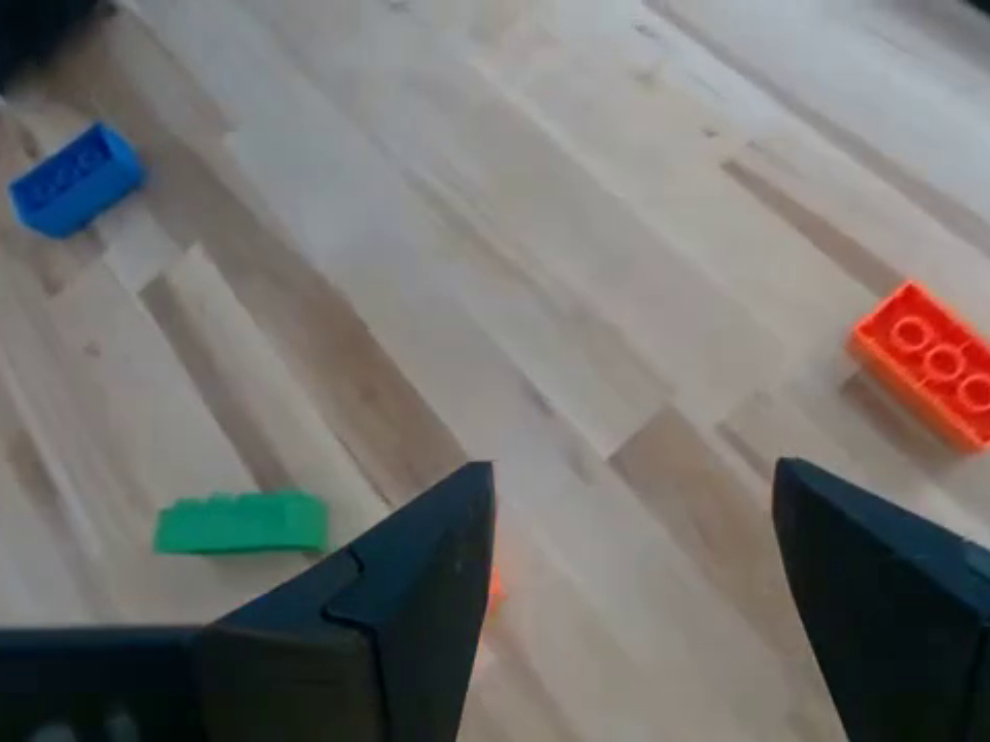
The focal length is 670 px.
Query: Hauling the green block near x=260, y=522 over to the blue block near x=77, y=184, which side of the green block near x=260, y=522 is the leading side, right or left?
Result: left
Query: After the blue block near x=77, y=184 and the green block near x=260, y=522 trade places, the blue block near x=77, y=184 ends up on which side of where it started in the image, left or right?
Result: right
